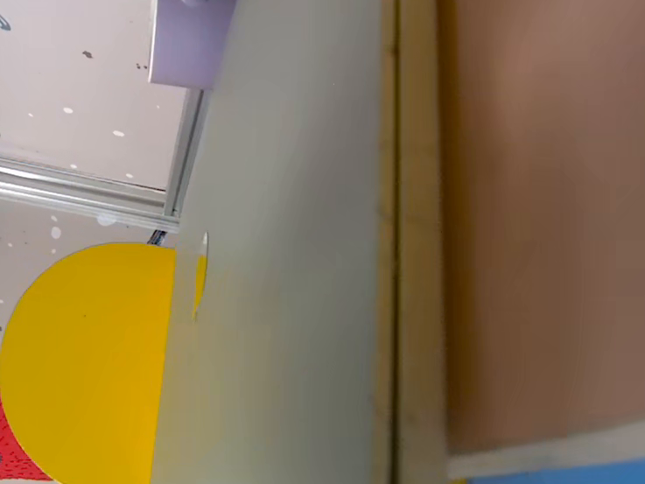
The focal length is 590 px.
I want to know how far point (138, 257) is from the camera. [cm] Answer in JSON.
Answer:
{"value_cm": 48.1}
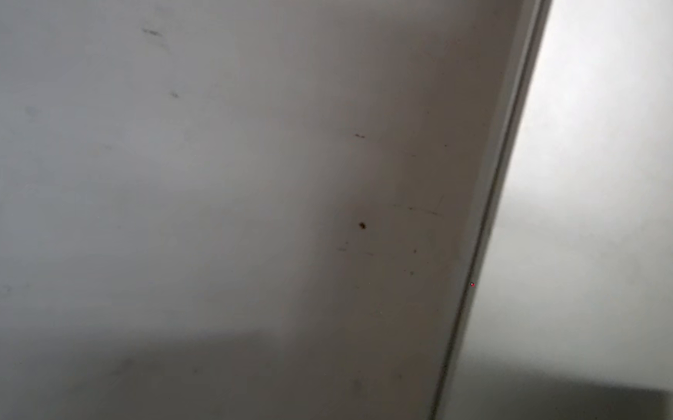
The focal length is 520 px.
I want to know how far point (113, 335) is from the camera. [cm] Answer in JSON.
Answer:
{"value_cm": 14.2}
